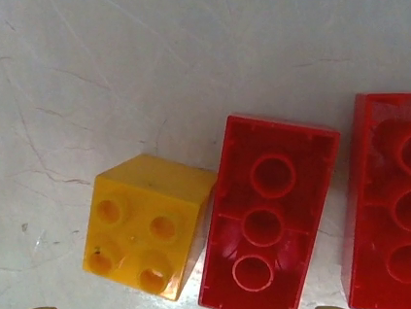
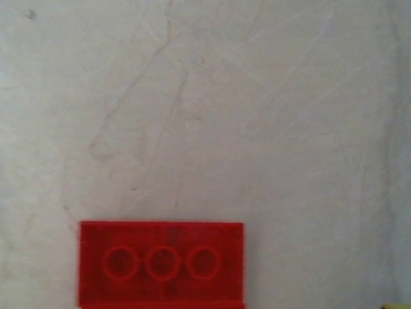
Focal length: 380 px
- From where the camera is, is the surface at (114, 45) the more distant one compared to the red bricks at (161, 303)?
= yes
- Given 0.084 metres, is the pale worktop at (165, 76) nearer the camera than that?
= no
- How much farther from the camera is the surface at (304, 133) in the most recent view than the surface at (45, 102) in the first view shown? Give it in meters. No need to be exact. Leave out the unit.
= 0.04
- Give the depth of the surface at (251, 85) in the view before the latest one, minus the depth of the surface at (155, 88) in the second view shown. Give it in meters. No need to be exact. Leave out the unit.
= -0.04
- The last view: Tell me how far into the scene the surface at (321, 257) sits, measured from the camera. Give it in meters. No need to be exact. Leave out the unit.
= 0.18
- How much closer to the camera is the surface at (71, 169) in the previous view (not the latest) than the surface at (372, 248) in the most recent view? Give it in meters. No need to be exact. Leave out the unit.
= 0.04
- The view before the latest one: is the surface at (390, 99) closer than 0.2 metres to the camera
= yes
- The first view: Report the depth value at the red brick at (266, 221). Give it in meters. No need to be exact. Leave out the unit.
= 0.12
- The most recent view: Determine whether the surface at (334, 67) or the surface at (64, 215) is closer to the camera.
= surface at (64, 215)
